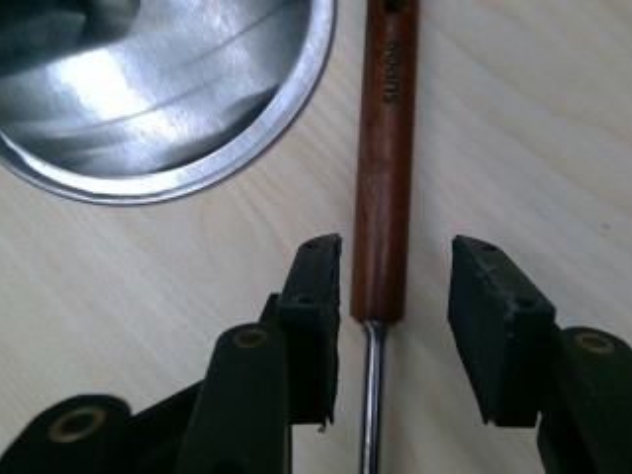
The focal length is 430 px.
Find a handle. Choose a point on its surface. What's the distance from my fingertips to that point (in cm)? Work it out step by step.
Where the fingertips would meet: pixel (386, 262), depth ~ 11.2 cm
Handle: pixel (386, 119), depth ~ 14.1 cm
Ahead = object depth - fingertip depth = 14.1 - 11.2 = 2.9 cm
Right of the fingertips ~ 0.2 cm
Down from the fingertips ~ -4.5 cm
Straight-line distance = sqrt(ahead**2 + right**2 + down**2) = sqrt(2.9**2 + 0.2**2 + (-4.5)**2) = 5.4 cm
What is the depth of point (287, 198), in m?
0.15
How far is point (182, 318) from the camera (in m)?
0.15
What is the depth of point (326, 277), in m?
0.08
